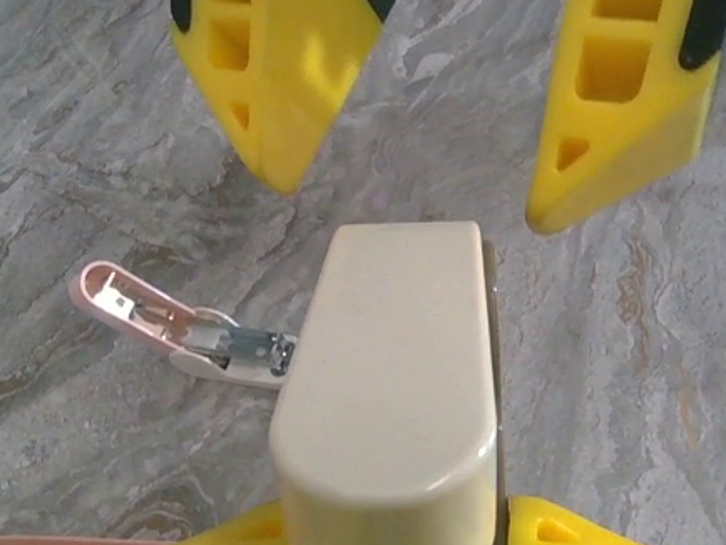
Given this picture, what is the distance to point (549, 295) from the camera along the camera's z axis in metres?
0.322

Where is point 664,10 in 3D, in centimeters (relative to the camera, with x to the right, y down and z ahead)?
(4.7, -4.1, 10.1)

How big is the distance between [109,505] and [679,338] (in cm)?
27.5

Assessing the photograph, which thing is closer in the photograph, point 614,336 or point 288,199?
point 614,336

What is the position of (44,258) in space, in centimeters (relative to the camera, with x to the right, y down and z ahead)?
(-19.4, -0.8, 41.0)

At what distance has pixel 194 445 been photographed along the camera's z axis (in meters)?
0.314

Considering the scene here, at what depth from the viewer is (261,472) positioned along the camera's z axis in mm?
299

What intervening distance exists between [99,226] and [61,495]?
0.562 feet

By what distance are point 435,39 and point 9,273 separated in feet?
1.037

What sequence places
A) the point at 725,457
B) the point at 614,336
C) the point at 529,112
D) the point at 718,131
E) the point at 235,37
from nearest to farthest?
the point at 235,37 → the point at 725,457 → the point at 614,336 → the point at 718,131 → the point at 529,112

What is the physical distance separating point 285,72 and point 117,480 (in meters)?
0.242

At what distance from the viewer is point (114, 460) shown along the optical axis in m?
0.318

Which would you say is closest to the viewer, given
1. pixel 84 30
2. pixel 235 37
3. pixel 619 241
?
pixel 235 37

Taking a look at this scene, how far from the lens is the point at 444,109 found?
41.7 centimetres

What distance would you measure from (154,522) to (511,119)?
0.968ft

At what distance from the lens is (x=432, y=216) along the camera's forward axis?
0.367 m

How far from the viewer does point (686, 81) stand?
0.331 feet

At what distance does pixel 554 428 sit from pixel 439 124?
20.8 centimetres

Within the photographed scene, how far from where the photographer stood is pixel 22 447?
33.3 centimetres

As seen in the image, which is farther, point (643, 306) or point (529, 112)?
point (529, 112)

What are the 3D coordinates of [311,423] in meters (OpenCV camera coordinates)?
(-0.005, 0.014, 0.061)

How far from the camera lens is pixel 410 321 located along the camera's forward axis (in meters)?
0.075

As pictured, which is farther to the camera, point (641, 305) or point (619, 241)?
point (619, 241)
